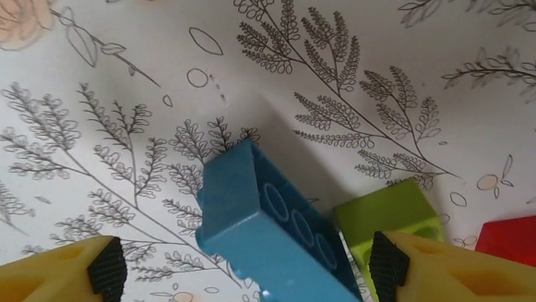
Q: The lime green lego located at [383, 215] sits on which side of the fingers, left or right?
A: Right
Q: How far from the camera would you say the light blue lego located at [278, 243] is? I need it in inches. A rough figure will do.
A: 4 in
